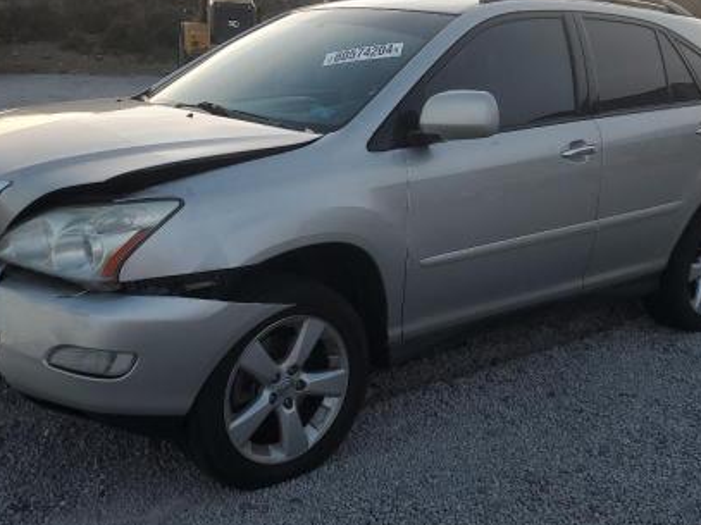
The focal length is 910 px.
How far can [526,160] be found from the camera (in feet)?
12.5

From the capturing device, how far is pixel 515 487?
3.32 metres

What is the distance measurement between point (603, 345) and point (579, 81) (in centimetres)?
143

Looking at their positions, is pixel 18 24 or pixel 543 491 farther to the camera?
pixel 18 24

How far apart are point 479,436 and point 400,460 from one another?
407mm

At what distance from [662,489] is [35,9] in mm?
27198

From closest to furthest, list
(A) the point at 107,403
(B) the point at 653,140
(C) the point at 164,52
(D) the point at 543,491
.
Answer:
(A) the point at 107,403 < (D) the point at 543,491 < (B) the point at 653,140 < (C) the point at 164,52

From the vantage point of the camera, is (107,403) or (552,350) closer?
(107,403)

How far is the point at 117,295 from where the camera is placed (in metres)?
2.79

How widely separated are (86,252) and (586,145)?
7.59 ft

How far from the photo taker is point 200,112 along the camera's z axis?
3.82 metres

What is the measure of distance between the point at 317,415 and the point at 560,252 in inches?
56.6

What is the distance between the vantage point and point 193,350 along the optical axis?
284cm

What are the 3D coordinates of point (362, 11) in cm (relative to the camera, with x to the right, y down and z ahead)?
(6, -117, 420)

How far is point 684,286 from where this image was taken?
15.8ft

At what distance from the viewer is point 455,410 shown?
12.9 feet

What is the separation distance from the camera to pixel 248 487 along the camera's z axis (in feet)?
10.4

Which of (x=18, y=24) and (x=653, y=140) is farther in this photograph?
(x=18, y=24)

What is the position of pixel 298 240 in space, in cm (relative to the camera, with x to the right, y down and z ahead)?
(-17, -8, 307)

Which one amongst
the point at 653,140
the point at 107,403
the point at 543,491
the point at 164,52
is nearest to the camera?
the point at 107,403

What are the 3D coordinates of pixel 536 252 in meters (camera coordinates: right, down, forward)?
(0.81, -0.05, 3.96)

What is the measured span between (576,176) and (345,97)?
1.15 m

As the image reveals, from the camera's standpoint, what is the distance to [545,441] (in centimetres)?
368
